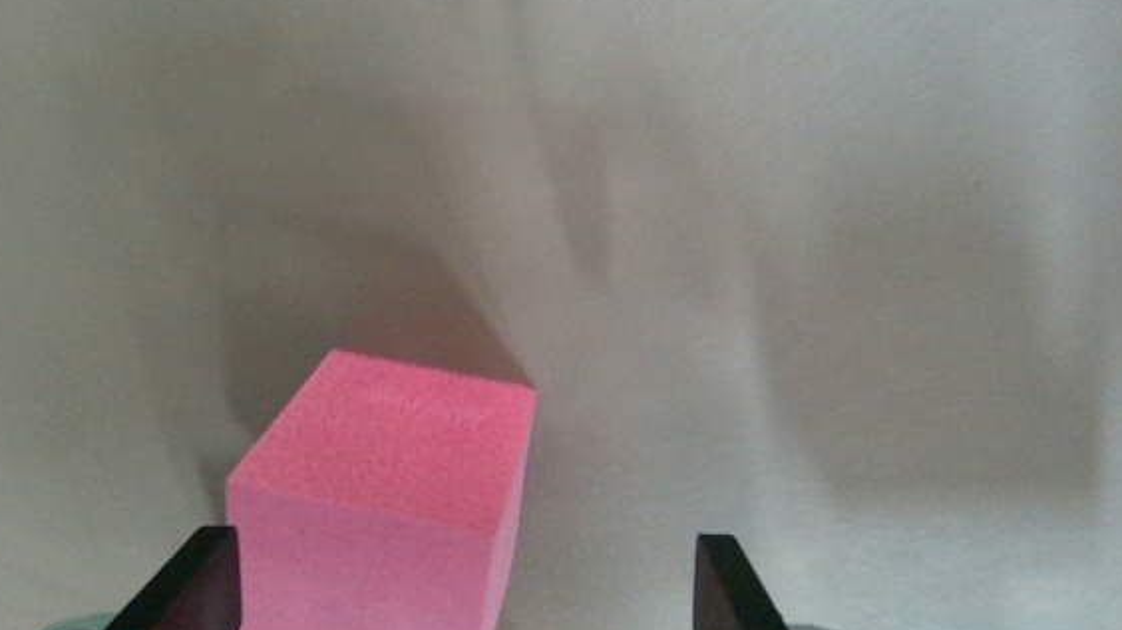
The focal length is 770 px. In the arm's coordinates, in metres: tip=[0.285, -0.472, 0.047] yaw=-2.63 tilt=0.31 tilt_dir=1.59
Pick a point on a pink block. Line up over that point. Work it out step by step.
Pink block: at (386, 537)
Where the gripper would land: (469, 572)
Error right in the image ≈ -0.017 m
Error up in the image ≈ 0.008 m
Image right, in the arm's axes = (cos(yaw), sin(yaw)) = (cos(-2.63), sin(-2.63)) = (-0.872, -0.490)
Image up, in the arm's axes = (-sin(yaw), cos(yaw)) = (0.490, -0.872)
Move = error right · image right + error up · image up = -0.017 · (-0.872, -0.490) + 0.008 · (0.490, -0.872) = (0.019, 0.001) m
Goal = tip + move = (0.285, -0.472) + (0.019, 0.001) = (0.304, -0.471) m
Length of the move = √(0.019² + 0.001²) = 0.019 m
Lined up before moving (within 0.02 m)? 0.019 < 0.02, so yes
